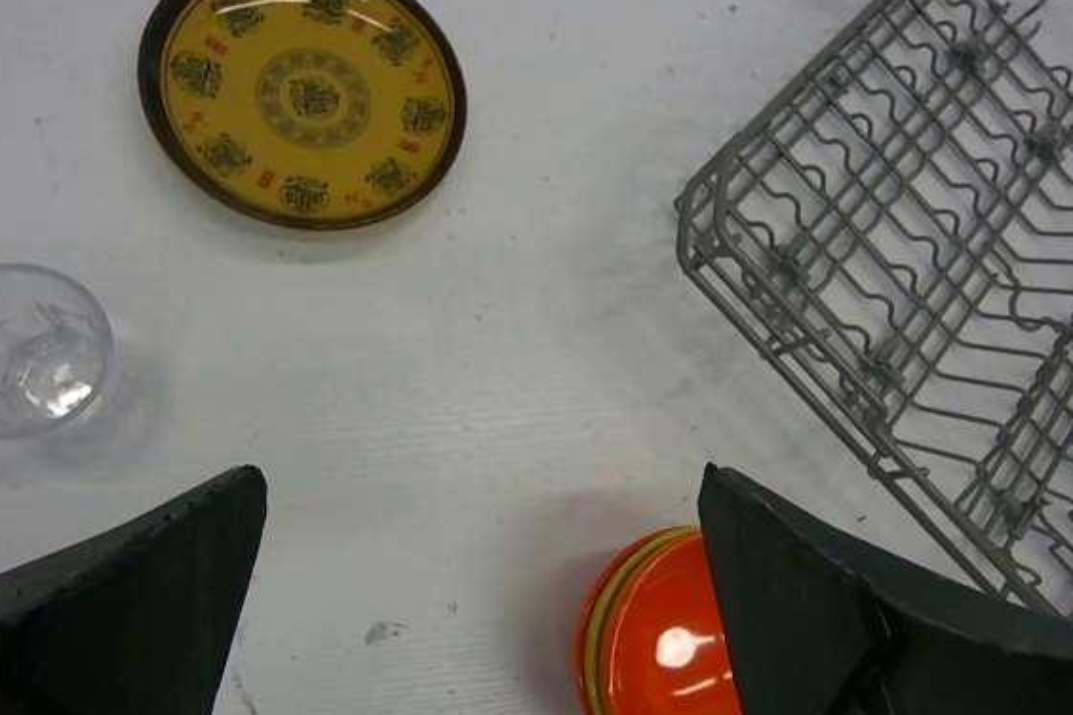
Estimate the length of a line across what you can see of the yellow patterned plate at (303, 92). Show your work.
True size ~ 15.0 cm
Edges: (139, 89), (463, 89)
Size in pixels = 463 - 139 = 324 px
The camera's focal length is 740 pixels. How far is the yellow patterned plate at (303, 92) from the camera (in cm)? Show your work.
Distance from the camera = focal length * true size / size in pixels = 740 * 15.0 / 324 = 34.3 cm
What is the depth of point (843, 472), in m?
0.422
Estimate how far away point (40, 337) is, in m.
0.324
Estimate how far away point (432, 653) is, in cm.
34.4
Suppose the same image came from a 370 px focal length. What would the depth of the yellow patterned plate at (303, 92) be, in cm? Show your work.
Distance from the camera = focal length * true size / size in pixels = 370 * 15.0 / 324 = 17.1 cm
